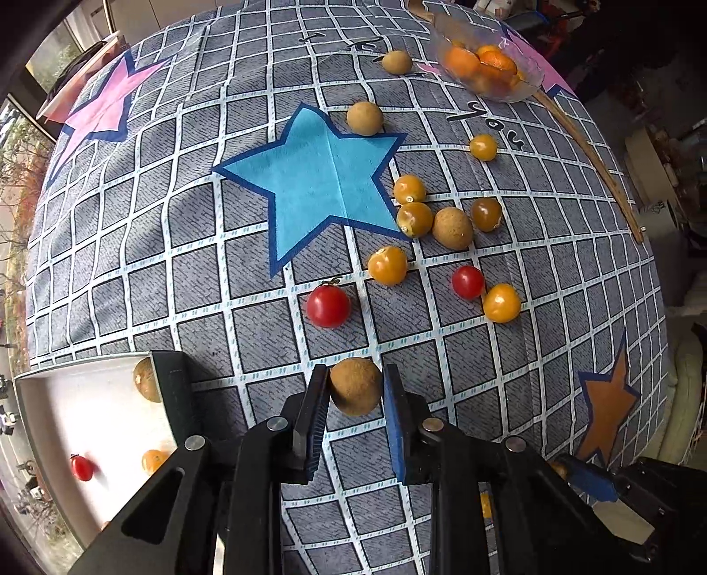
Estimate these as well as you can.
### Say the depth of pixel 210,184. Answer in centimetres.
14.8 centimetres

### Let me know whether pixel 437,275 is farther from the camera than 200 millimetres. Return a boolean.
False

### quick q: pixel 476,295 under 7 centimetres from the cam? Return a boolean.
False

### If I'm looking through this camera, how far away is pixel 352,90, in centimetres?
17.2 centimetres

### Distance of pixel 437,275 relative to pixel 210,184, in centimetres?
15.7 centimetres

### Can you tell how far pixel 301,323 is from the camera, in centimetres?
14.9 centimetres

